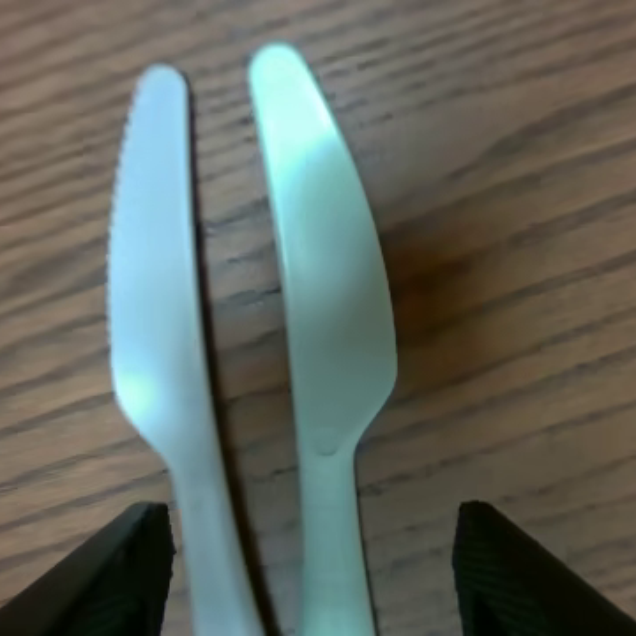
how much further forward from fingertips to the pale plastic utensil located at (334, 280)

4.0 cm

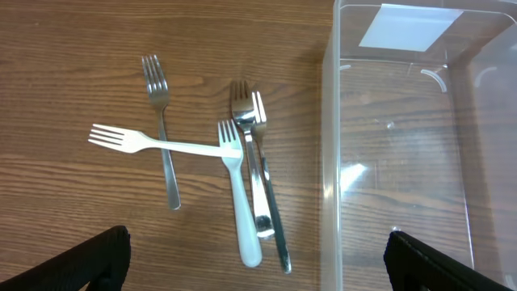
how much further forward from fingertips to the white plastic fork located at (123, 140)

20.7 cm

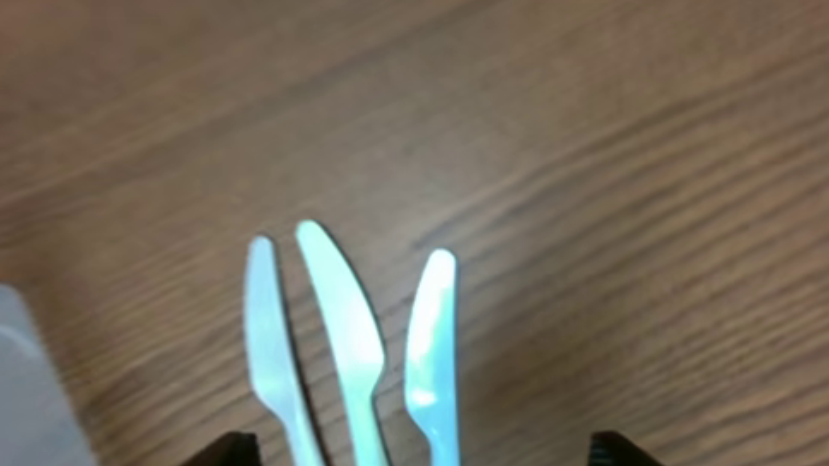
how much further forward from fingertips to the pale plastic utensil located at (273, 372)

13.1 cm

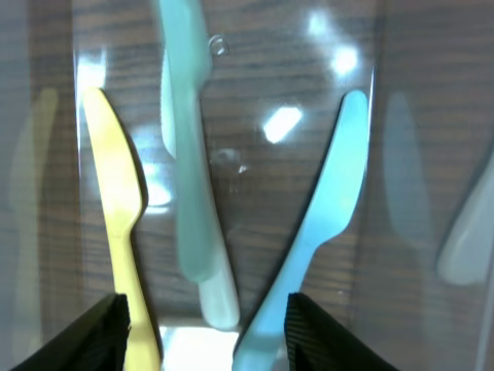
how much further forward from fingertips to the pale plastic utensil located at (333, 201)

8.4 cm

